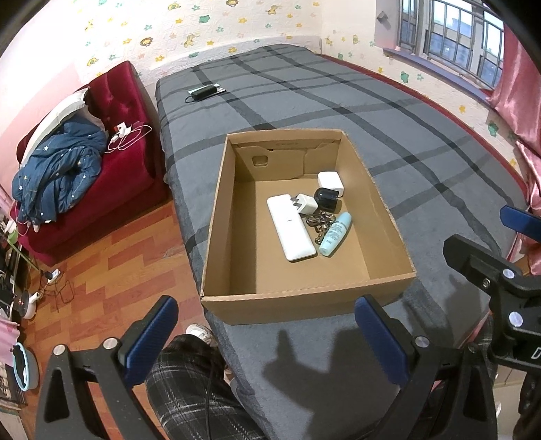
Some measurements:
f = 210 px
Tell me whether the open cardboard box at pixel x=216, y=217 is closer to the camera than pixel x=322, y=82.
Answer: yes
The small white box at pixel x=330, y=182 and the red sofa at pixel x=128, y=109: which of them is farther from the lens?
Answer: red sofa
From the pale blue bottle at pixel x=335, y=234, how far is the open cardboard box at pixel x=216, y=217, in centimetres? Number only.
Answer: 18.1
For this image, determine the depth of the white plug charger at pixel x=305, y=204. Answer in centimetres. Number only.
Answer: 35.1
